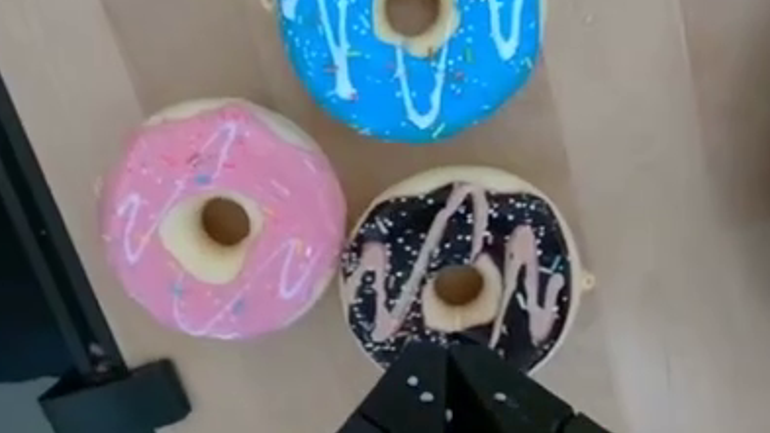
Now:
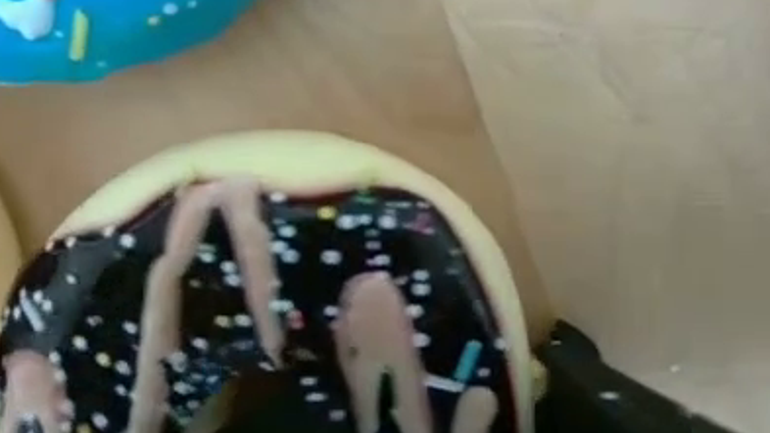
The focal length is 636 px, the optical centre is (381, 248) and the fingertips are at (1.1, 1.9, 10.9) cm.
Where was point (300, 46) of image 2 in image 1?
[498, 133]
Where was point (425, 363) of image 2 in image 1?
[539, 262]
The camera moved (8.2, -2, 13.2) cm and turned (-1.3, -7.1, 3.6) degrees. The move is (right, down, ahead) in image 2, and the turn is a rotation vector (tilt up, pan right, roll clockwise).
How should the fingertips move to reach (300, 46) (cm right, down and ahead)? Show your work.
Match in image 1: (498, 133)
Lens distortion: small
With the camera's turn undone = (498, 133) rotated by (1.3, 7.1, -3.6) degrees = (574, 104)
Shift in x = 574 - 300 = 274 px
Pixels from centre = 574 - 381 = 193 px
Depth = (focal length × move right - pixels from centre × move ahead) / shift = (636 × 8.2 - 193 × 13.2) / 274 = (5215.2 - 2547.6) / 274 = 2667.6 / 274 = 9.7 cm
Right of the camera = (x - centre x) × depth / focal length = (300 - 381) × 9.7 / 636 = -1.2 cm
Down from the camera = (y - centre y) × depth / focal length = (46 - 248) × 9.7 / 636 = -3.1 cm
Offset = (right, down, depth) - fingertips = (-1.2, -3.1, 9.7) - (1.1, 1.9, 10.9) = (-2.3, -5.0, -1.2) cm
Would closing now pinch that exact spot? no
